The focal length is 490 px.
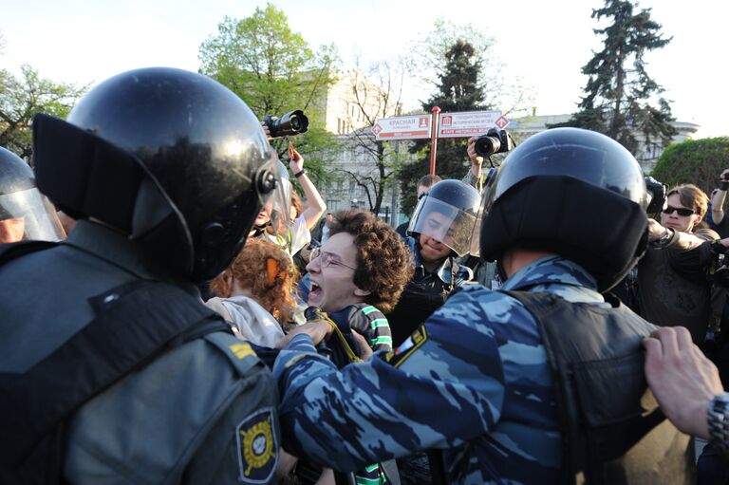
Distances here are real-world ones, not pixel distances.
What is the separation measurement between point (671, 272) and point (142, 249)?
453cm

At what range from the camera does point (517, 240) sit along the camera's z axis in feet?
4.84

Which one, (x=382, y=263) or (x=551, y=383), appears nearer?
(x=551, y=383)

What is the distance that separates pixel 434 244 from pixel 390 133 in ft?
29.4

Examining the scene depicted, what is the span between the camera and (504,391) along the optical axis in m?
1.18

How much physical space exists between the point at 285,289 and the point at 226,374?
136 centimetres

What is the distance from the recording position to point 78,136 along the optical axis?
40.3 inches

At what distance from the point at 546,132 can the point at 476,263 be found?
13.9 ft

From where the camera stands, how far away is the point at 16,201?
2.08m

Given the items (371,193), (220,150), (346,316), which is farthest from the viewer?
(371,193)

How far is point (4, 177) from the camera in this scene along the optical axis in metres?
2.09

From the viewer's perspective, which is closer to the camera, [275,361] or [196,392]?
[196,392]

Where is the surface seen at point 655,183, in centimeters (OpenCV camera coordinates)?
(129, -26, 215)

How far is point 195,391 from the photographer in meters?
0.94

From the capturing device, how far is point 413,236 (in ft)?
13.9

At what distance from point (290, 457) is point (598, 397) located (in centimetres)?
119

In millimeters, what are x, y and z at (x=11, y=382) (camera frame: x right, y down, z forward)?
(-596, 236, 820)

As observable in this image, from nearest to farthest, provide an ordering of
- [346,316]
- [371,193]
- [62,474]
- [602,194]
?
[62,474], [602,194], [346,316], [371,193]

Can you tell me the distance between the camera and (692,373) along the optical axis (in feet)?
3.89

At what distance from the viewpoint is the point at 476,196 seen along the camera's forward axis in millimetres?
4086

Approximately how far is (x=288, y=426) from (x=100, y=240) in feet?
2.10

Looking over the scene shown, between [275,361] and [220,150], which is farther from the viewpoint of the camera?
[275,361]

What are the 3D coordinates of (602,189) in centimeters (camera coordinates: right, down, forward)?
(67, -15, 136)
